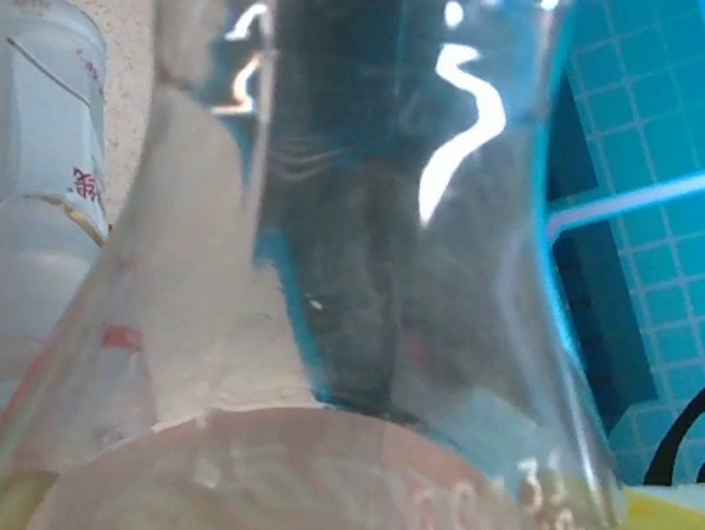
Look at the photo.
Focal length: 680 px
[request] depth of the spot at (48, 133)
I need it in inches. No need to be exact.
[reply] Roughly 11 in.
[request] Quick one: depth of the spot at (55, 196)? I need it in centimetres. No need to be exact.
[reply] Roughly 27 cm.
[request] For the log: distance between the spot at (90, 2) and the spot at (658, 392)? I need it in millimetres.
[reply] Roughly 584 mm.
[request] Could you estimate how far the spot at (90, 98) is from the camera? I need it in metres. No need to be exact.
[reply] Roughly 0.30 m.
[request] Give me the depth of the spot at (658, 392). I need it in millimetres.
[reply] Roughly 654 mm.
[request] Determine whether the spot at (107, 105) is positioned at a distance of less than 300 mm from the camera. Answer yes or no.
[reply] No.
